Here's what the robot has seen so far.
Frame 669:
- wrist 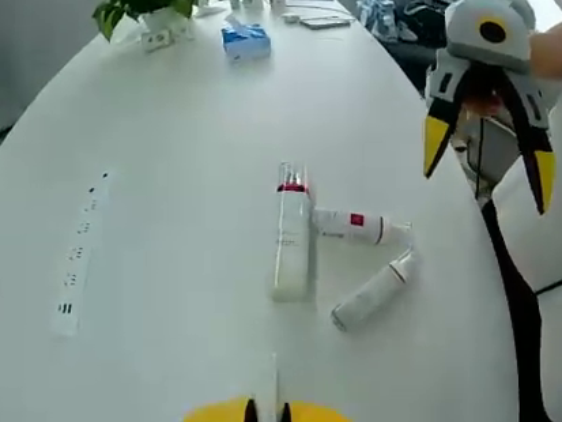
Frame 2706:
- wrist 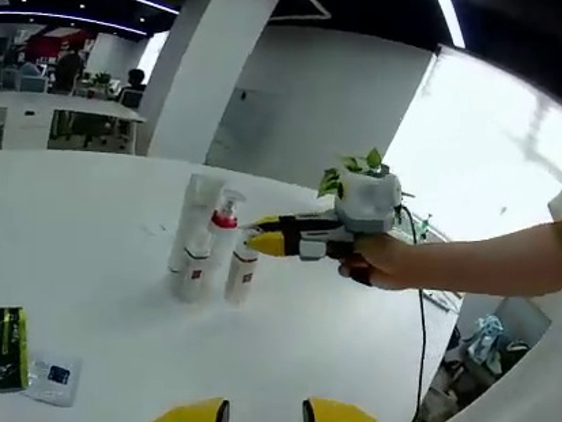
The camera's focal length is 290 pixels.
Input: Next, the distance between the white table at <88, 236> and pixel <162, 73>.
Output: 265.1 centimetres
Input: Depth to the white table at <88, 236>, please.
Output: 43.6 centimetres
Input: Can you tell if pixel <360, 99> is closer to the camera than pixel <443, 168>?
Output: nope
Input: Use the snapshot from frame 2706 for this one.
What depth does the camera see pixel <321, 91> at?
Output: 294.2 centimetres
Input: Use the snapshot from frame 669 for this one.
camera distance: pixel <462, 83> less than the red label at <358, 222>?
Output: yep
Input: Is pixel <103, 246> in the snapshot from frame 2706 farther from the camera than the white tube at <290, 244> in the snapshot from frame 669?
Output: yep
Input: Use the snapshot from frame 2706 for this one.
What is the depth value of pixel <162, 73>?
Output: 249.9 centimetres
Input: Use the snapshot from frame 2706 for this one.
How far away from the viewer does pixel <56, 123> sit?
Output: 257.0 centimetres
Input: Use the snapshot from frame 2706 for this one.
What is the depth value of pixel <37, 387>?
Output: 16.4 centimetres
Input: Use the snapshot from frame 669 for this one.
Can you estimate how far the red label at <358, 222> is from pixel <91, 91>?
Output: 76.1 centimetres
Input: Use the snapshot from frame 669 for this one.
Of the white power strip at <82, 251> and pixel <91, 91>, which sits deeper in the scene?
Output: pixel <91, 91>
